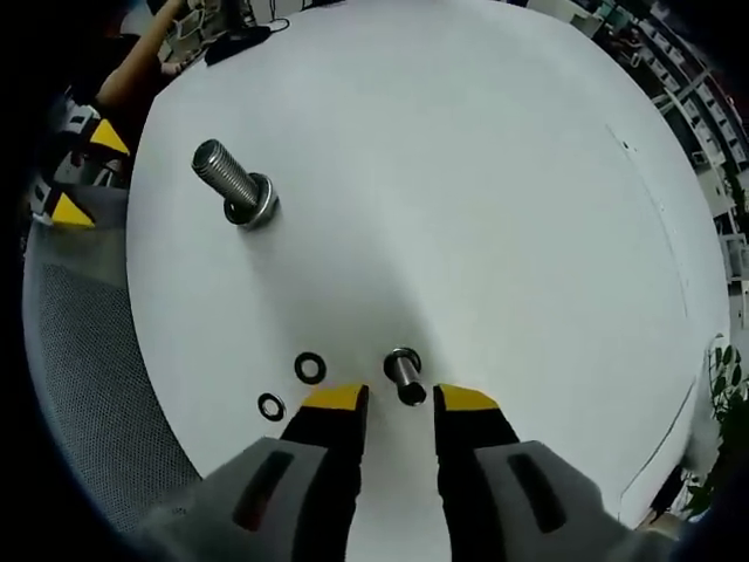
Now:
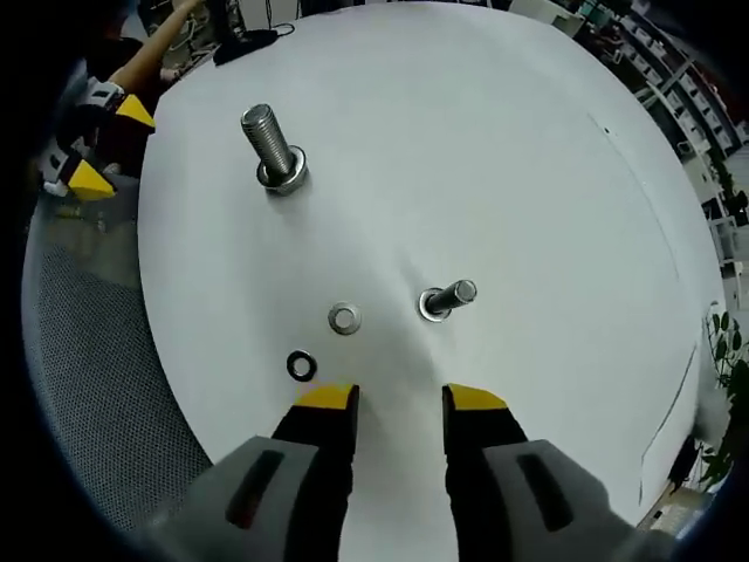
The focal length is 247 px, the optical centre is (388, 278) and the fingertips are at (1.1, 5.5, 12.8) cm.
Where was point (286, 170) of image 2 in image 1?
[253, 202]
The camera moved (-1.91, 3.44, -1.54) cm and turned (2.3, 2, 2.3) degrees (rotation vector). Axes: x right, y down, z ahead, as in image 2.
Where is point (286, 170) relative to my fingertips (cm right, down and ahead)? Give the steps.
Match in image 1: (253, 202)
Lens distortion: too large to triangulate
Depth by eye ~ 14.0 cm
Right of the camera ~ -6.7 cm
Down from the camera ~ -7.0 cm
Offset = (right, down, depth) - fingertips = (-6.7, -7.0, 14.0) - (1.1, 5.5, 12.8) = (-7.8, -12.5, 1.2) cm
Between the fingers? no
